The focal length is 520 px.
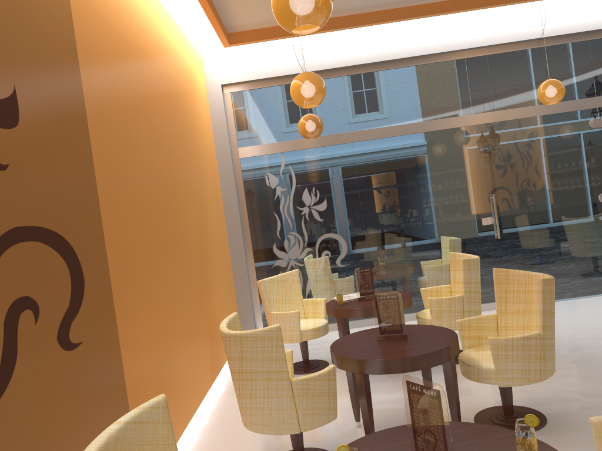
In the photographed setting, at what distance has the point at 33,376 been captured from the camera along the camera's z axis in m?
2.12

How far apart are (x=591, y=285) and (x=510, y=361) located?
4469 mm

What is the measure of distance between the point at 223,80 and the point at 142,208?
3.71m

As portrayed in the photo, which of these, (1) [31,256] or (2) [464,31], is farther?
(2) [464,31]

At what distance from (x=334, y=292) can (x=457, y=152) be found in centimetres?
251

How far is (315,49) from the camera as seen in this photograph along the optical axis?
6925 millimetres

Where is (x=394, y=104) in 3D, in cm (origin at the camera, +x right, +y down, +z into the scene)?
(125, -162, 700)

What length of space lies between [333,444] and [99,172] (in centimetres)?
239

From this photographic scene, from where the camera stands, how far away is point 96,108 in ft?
10.3

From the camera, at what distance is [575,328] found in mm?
5639

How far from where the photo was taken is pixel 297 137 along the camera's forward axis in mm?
7047

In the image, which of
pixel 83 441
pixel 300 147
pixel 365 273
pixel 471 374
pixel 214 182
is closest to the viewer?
pixel 83 441

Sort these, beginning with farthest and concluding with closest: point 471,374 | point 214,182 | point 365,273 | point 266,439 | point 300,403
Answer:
point 214,182 → point 365,273 → point 266,439 → point 471,374 → point 300,403

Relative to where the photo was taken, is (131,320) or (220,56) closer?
(131,320)

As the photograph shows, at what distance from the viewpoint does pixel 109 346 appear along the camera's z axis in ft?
9.41

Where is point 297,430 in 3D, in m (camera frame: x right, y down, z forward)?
(-0.02, 1.21, 3.06)

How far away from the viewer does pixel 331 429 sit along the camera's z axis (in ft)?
12.8

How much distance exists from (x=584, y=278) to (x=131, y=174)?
6.10 metres

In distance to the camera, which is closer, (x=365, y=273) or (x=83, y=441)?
(x=83, y=441)

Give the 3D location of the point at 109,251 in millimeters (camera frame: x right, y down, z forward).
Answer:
(-1121, 153, 3045)

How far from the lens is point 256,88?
705 cm

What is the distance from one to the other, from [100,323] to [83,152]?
944 millimetres

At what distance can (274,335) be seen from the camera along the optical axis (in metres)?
2.98
